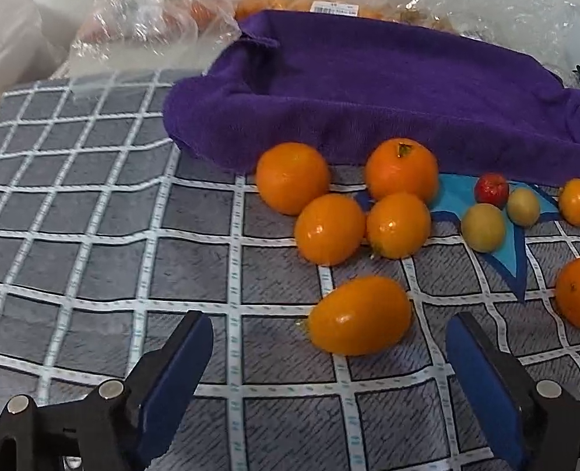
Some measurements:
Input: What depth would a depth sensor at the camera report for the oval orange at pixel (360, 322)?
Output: 12.8 centimeters.
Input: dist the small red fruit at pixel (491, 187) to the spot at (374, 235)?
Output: 9.2 centimeters.
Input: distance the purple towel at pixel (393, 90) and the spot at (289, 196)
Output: 17.3 centimeters.
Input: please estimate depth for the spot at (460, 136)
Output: 19.9 centimeters.
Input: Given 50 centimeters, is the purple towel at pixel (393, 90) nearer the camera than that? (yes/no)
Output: Yes.
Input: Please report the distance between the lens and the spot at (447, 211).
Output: 19.6 centimeters.
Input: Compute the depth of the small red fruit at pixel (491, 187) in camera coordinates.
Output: 19.3 centimeters.
